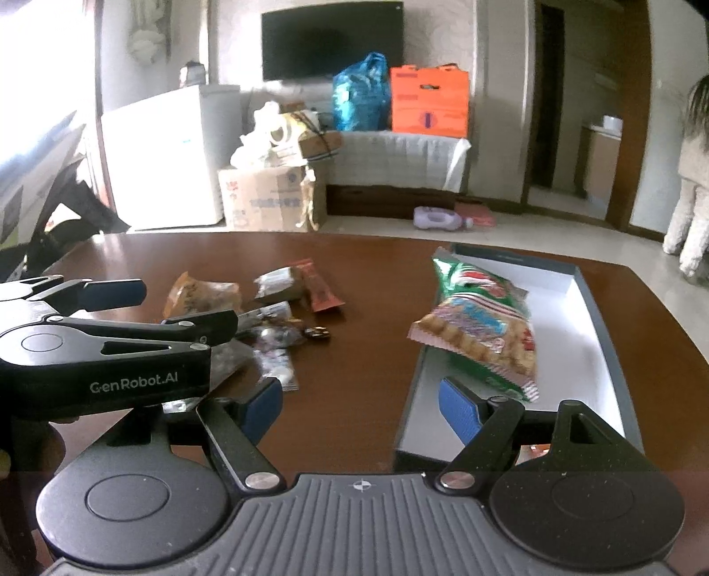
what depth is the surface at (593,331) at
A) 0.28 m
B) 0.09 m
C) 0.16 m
A) 0.28 m

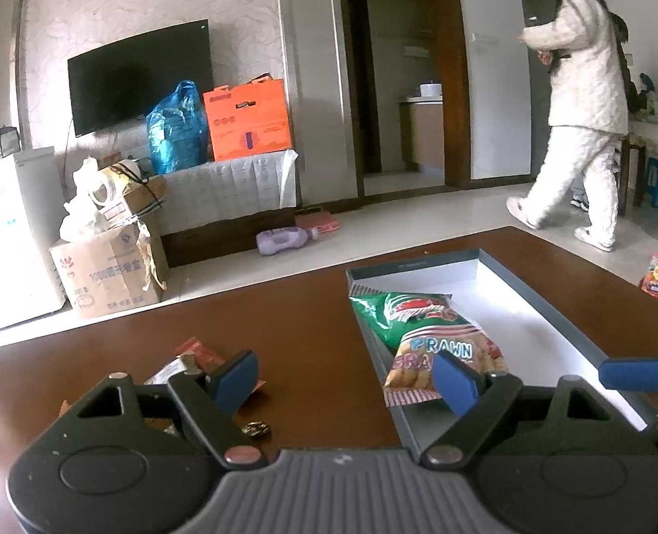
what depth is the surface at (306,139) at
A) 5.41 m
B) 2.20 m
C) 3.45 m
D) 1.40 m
B) 2.20 m

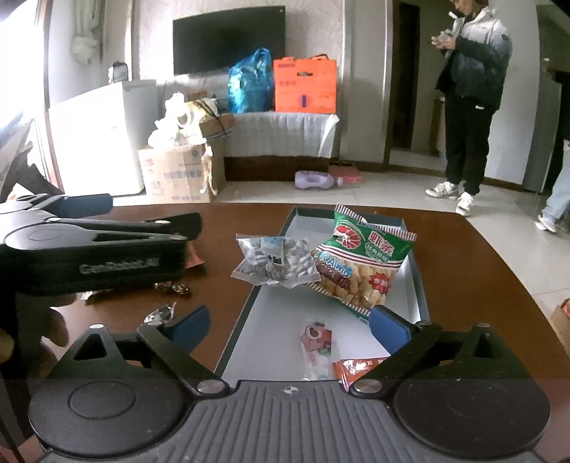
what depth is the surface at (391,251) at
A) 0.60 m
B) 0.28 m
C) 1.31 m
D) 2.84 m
B) 0.28 m

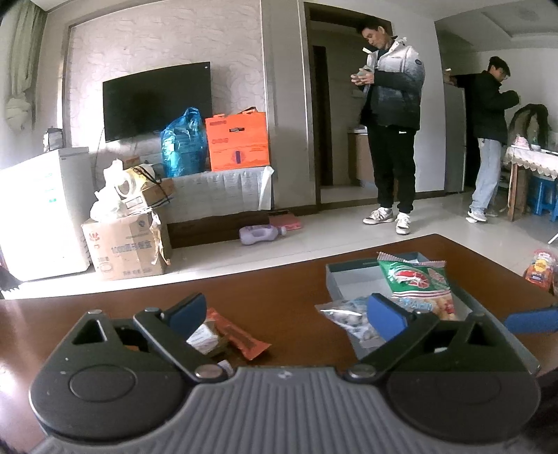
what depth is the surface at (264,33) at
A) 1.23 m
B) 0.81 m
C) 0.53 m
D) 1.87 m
D) 1.87 m

